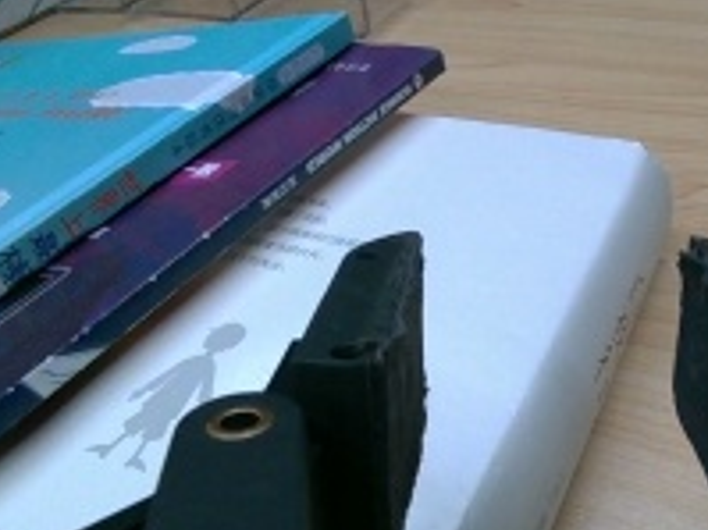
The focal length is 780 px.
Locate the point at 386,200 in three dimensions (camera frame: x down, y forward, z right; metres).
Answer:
(-0.017, 0.204, 0.009)

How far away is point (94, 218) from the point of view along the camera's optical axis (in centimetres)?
20.0

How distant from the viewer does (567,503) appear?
0.168m

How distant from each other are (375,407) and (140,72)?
0.225m

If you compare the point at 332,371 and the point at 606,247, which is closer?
the point at 332,371

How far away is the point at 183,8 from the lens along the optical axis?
0.453 m

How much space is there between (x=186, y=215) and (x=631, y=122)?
0.174 m

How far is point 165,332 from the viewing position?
0.182m

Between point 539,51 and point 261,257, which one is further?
point 539,51

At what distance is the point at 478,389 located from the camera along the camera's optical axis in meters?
0.150

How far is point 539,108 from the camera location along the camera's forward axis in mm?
302

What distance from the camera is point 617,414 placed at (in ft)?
0.601

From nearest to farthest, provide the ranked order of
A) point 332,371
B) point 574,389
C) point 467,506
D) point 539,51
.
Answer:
point 332,371 < point 467,506 < point 574,389 < point 539,51

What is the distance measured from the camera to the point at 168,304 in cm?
19.0

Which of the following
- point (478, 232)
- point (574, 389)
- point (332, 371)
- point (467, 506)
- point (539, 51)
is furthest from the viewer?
point (539, 51)

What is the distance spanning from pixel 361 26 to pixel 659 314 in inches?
9.68

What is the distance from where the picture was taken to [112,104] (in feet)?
0.826

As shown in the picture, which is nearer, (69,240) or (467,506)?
(467,506)

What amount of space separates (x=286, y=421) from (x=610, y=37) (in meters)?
0.317

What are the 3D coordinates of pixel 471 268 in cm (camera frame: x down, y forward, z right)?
(0.1, 17.8, 2.8)

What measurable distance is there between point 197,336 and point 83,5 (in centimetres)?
36.5

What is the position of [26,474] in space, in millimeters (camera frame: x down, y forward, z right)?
(40, 159, -61)

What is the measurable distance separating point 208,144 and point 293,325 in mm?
72
